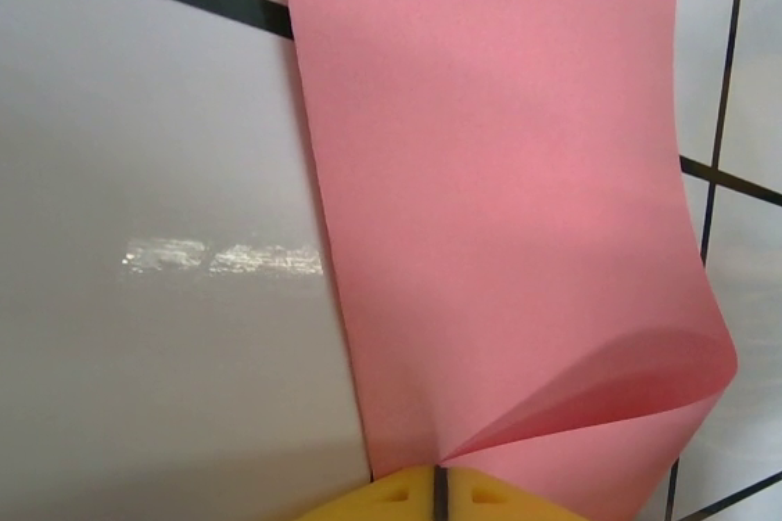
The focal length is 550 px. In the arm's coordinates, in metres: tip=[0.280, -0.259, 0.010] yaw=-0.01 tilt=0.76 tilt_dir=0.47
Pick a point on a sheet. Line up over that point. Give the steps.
Sheet: pixel (504, 209)
Where the gripper would land: (430, 488)
Offset right in the picture ~ 0.016 m
Offset up in the picture ~ 0.048 m
Picture right, in the arm's axes = (cos(yaw), sin(yaw)) = (cos(-0.01), sin(-0.01)) = (1.000, -0.010)
Picture up, in the arm's axes = (-sin(yaw), cos(yaw)) = (0.010, 1.000)
Move = offset right * picture right + offset up * picture up = 0.016 * (1.000, -0.010) + 0.048 * (0.010, 1.000) = (0.016, 0.048) m
Target = tip + move = (0.280, -0.259) + (0.016, 0.048) = (0.296, -0.211) m
Length of the move = sqrt(0.016**2 + 0.048**2) = 0.051 m
Lined up before the move (within 0.02 m)? 0.051 >= 0.02, so no
